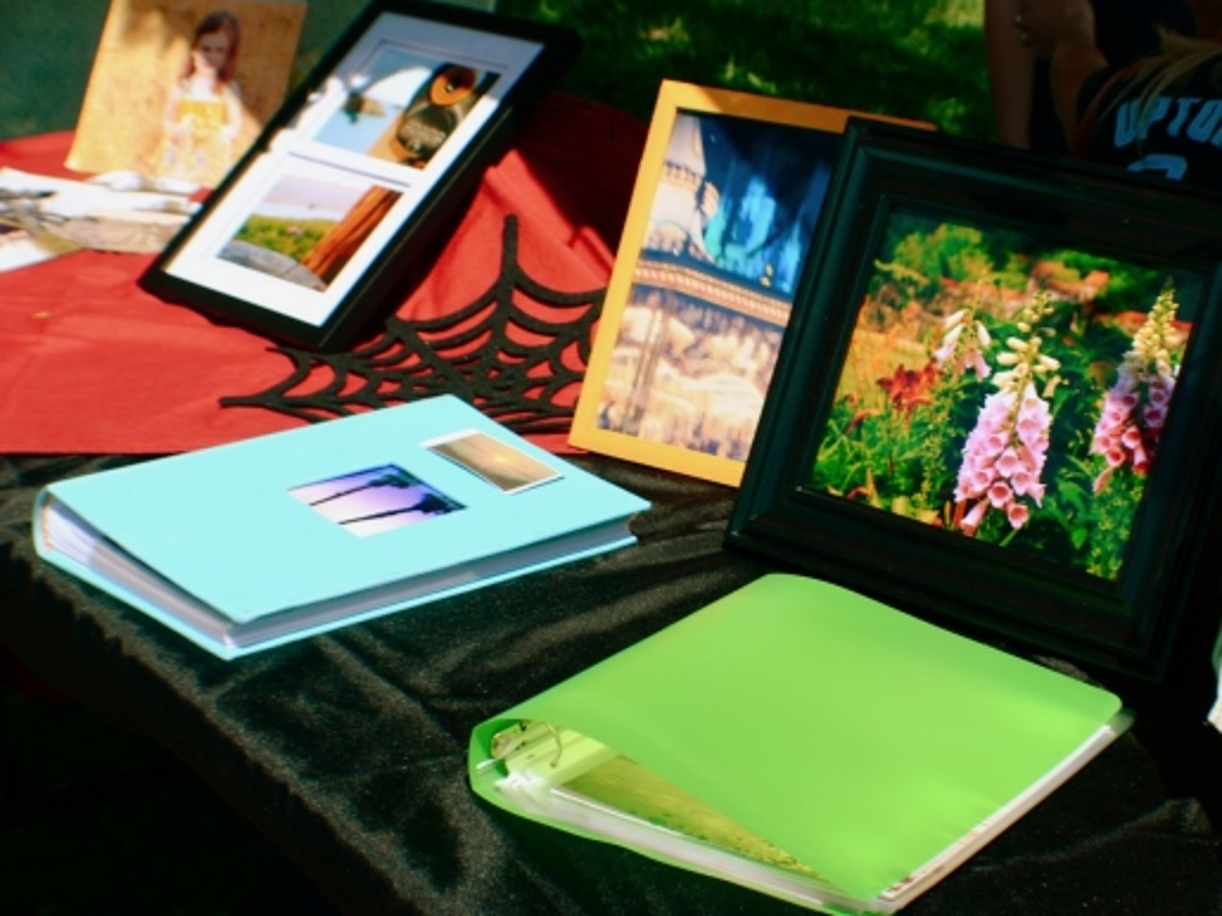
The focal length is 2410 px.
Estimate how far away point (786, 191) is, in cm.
155.9
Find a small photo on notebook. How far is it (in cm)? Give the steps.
Location: (376, 499)
Endpoints: (288, 492), (461, 506)
Span in pixels = sqrt((461 - 288)^2 + (506 - 492)^2) = 174 px
True span: about 10.3 cm
Distance = focal length * true span / span in pixels = 2410 * 10.3 / 174 = 142.7 cm
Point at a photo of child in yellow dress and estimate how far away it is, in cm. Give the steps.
Location: (183, 84)
Endpoints: (67, 164), (304, 5)
Span in pixels = sqrt((304 - 67)^2 + (164 - 5)^2) = 285 px
True span: about 25.1 cm
Distance = focal length * true span / span in pixels = 2410 * 25.1 / 285 = 212.2 cm
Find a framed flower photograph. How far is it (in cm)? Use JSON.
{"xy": [1016, 387], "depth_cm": 138.0}
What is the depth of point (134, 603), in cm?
134.2
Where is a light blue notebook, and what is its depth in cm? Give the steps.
Location: (328, 525)
Endpoints: (39, 554), (646, 501)
Span in pixels = sqrt((646 - 39)^2 + (554 - 501)^2) = 609 px
True span: about 35.3 cm
Distance = focal length * true span / span in pixels = 2410 * 35.3 / 609 = 139.7 cm
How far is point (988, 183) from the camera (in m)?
1.409
